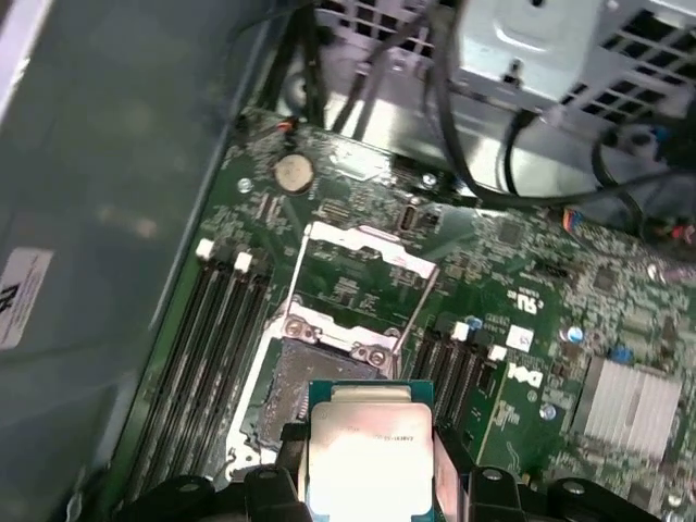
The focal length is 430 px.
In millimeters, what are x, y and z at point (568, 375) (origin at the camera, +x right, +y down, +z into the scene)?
(120, 59, 231)

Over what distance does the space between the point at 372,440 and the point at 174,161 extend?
141 millimetres

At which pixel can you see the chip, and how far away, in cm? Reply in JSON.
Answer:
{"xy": [369, 446], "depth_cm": 14.7}

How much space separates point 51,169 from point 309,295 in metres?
0.138

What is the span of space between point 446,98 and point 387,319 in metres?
0.114

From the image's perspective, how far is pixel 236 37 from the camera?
0.657 feet

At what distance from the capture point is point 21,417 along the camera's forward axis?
0.142 metres

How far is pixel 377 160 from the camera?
239mm

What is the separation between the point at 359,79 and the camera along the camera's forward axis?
0.843 ft

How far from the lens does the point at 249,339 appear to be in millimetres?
228

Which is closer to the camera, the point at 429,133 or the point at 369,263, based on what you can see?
the point at 369,263

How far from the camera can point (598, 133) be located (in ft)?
0.844

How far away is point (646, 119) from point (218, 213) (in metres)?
0.239

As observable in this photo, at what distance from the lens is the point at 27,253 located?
119mm

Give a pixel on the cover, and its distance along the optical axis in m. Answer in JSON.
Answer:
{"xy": [396, 252], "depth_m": 0.235}

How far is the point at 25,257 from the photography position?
119 mm

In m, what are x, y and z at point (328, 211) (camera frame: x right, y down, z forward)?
(-0.009, -0.029, 0.236)

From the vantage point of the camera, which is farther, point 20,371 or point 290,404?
point 290,404

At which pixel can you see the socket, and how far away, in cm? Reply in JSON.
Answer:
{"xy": [294, 381], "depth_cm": 22.5}

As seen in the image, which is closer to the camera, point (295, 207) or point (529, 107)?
point (529, 107)
